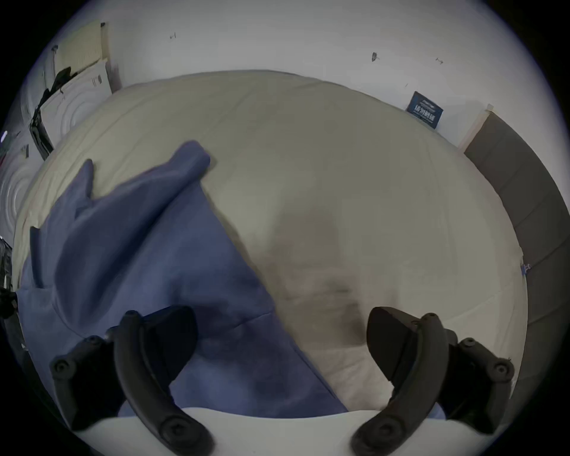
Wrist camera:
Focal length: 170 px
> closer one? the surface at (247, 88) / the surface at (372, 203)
the surface at (372, 203)
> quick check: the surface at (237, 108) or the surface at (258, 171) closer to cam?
the surface at (258, 171)
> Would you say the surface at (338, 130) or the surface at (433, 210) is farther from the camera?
the surface at (338, 130)
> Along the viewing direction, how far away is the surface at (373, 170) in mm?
169 millimeters
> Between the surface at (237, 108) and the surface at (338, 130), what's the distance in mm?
161 millimeters
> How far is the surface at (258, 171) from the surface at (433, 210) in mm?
209 millimeters
